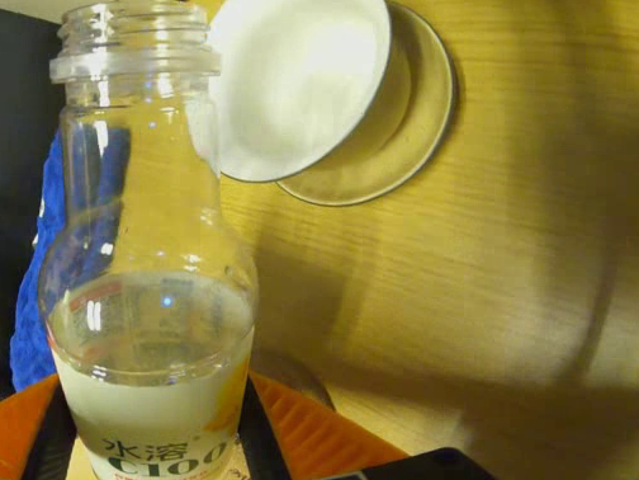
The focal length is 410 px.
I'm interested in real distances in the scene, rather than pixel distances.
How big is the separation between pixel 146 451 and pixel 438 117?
6.43 inches

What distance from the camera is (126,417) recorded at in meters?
0.09

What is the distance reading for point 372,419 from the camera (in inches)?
6.32

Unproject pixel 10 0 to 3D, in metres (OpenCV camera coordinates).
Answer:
(-0.234, -0.233, 0.207)

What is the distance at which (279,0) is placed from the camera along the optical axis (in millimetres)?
139

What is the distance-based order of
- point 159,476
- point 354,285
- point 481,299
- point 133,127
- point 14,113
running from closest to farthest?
point 133,127 < point 159,476 < point 481,299 < point 354,285 < point 14,113

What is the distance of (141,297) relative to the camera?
84 mm

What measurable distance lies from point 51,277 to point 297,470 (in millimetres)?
85

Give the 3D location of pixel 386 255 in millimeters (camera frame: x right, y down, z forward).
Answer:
(28, 7, 167)

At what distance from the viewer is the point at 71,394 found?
0.09 metres

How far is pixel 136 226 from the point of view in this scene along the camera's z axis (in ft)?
0.27

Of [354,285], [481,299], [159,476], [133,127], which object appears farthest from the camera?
[354,285]

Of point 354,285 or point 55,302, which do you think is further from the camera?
point 354,285

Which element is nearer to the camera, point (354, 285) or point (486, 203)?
point (486, 203)

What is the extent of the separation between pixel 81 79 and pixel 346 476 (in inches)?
4.67

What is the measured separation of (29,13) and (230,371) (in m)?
0.38

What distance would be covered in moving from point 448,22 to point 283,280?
15.5 cm

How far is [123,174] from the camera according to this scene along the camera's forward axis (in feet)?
0.26

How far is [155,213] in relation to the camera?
0.277 ft

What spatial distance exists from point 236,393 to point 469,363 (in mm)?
89

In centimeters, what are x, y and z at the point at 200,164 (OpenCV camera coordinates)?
(-2.7, -2.0, 8.9)

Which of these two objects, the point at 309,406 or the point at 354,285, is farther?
the point at 354,285

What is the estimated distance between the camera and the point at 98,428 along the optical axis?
9.4cm
